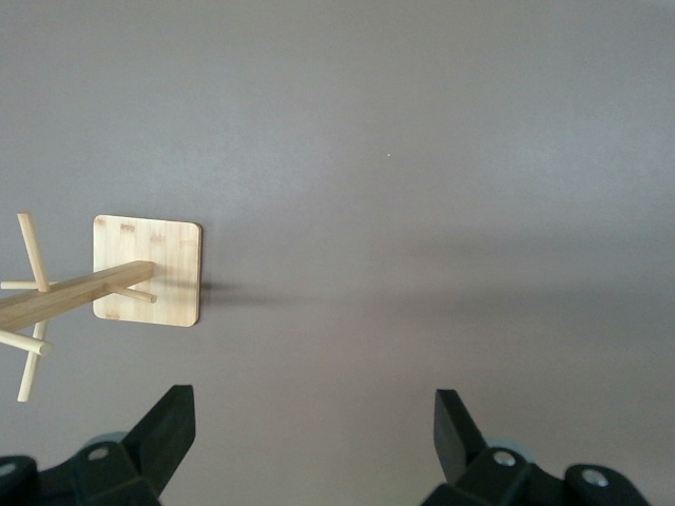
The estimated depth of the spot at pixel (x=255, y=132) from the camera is 59.7 cm.
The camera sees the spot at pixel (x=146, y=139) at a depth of 60.2 cm.
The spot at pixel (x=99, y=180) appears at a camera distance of 61.1 cm.
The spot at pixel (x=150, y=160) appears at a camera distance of 60.6 cm.
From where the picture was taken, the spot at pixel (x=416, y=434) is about 65.5 cm away.
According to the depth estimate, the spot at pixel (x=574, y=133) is 58.7 cm from the camera.
